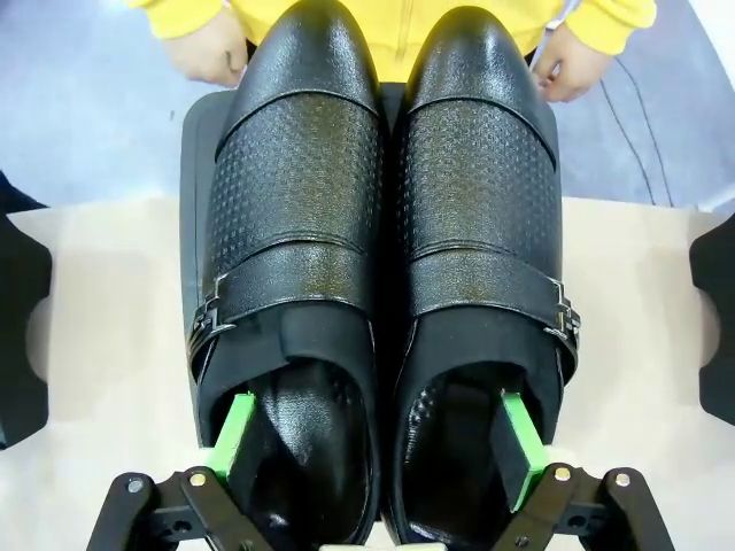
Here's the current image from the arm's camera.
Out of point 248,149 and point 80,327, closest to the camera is point 248,149.
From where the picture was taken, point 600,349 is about 29.8cm away.
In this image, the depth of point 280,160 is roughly 14.1cm.
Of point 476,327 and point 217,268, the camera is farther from point 217,268.
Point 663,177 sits 113.6cm from the camera.
